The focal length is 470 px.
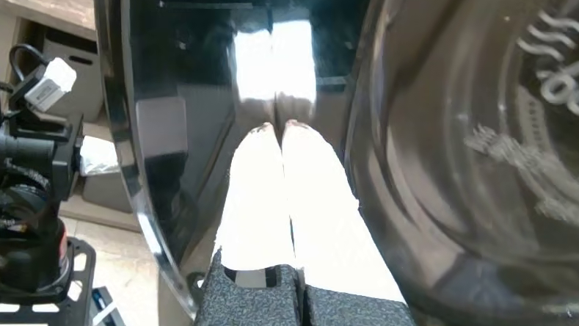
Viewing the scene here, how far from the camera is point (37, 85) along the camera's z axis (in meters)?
0.434

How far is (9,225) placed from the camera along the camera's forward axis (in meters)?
0.481

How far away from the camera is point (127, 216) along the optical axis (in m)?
1.970

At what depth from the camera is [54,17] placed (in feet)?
4.473

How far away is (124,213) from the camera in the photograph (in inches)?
77.95

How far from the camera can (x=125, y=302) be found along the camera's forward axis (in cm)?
172.2

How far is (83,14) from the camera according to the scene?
1437mm
